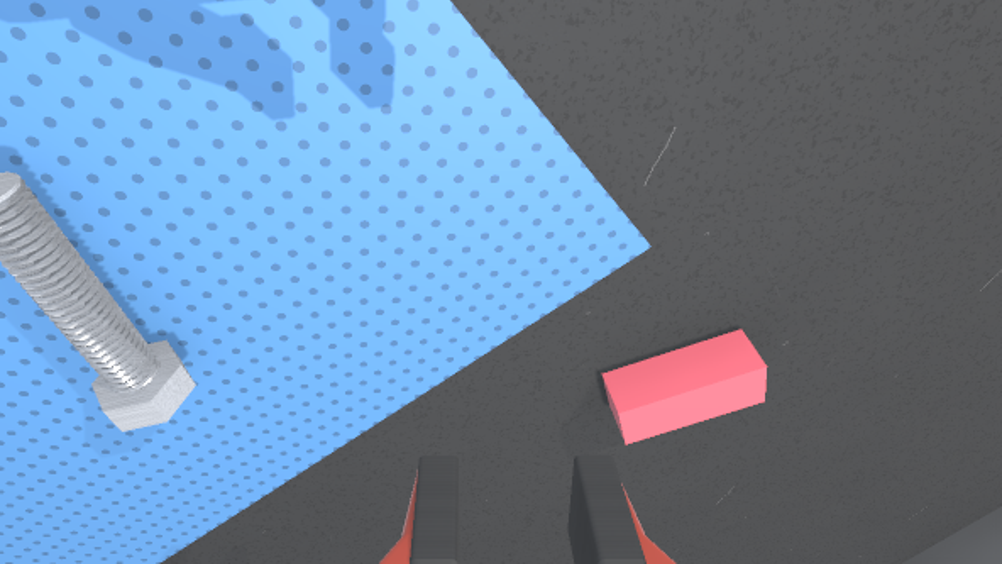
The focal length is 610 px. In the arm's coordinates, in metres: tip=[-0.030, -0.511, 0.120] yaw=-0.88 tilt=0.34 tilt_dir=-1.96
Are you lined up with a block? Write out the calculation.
Block: at (686, 387)
Where the gripper would land: (433, 159)
Error right in the picture ≈ 0.118 m
Error up in the picture ≈ -0.131 m
Picture right, in the arm's axes = (cos(yaw), sin(yaw)) = (cos(-0.88), sin(-0.88)) = (0.637, -0.771)
Picture up, in the arm's axes = (-sin(yaw), cos(yaw)) = (0.771, 0.637)
Move = error right × picture right + error up × picture up = 0.118 × (0.637, -0.771) + (-0.131) × (0.771, 0.637) = (-0.026, -0.174) m
Goal = tip + move = (-0.030, -0.511) + (-0.026, -0.174) = (-0.056, -0.685) m
Distance to move = √((-0.026)² + (-0.174)²) = 0.176 m
Lined up (within 0.02 m)? 0.176 ≥ 0.02, so no
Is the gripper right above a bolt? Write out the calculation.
Bolt: at (75, 302)
Where the gripper would land: (433, 159)
Error right in the picture ≈ -0.125 m
Error up in the picture ≈ -0.028 m
Picture right, in the arm's axes = (cos(yaw), sin(yaw)) = (cos(-0.88), sin(-0.88)) = (0.637, -0.771)
Picture up, in the arm's axes = (-sin(yaw), cos(yaw)) = (0.771, 0.637)
Move = error right × picture right + error up × picture up = -0.125 × (0.637, -0.771) + (-0.028) × (0.771, 0.637) = (-0.101, 0.079) m
Goal = tip + move = (-0.030, -0.511) + (-0.101, 0.079) = (-0.131, -0.432) m
Distance to move = √((-0.101)² + 0.079²) = 0.128 m
Lined up (within 0.02 m)? 0.128 ≥ 0.02, so no
